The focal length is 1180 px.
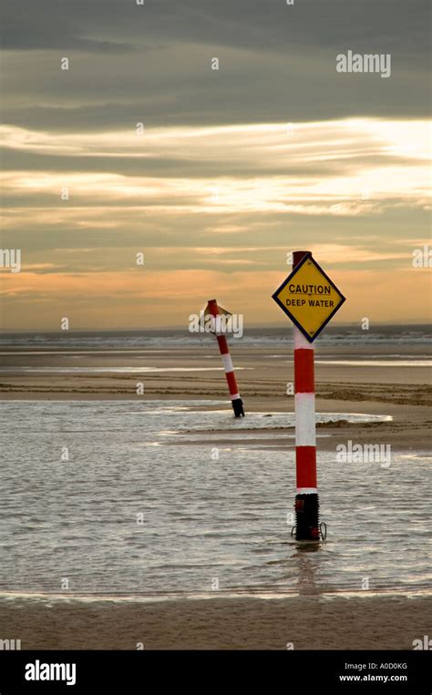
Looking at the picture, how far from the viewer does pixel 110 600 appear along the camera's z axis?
794cm

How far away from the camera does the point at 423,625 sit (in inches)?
281

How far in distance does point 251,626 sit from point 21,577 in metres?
2.21

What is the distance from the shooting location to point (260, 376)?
1635 inches

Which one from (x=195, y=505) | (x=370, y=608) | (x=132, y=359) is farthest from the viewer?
(x=132, y=359)

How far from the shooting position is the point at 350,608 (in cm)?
763

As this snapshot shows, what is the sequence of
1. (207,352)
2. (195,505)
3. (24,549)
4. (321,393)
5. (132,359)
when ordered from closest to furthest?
(24,549) → (195,505) → (321,393) → (132,359) → (207,352)

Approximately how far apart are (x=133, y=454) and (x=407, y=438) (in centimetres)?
446

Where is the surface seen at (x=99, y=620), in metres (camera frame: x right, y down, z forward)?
(-0.73, 1.72, 7.38)

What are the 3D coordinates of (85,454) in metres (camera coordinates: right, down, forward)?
(-1.85, 1.52, 16.59)

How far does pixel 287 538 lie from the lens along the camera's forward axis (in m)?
10.1

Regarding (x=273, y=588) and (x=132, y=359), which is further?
(x=132, y=359)

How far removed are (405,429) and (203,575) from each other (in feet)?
38.1

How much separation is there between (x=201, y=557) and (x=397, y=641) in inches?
110

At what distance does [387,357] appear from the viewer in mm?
59906

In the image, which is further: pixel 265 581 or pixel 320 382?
pixel 320 382

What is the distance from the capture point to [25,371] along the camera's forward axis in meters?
51.0

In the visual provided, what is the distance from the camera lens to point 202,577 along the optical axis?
864 centimetres

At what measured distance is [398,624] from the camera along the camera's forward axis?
7.20m

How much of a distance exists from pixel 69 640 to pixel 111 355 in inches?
2603

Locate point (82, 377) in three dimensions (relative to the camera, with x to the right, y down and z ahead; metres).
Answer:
(-4.87, 1.10, 42.84)

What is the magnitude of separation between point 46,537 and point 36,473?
4.38m
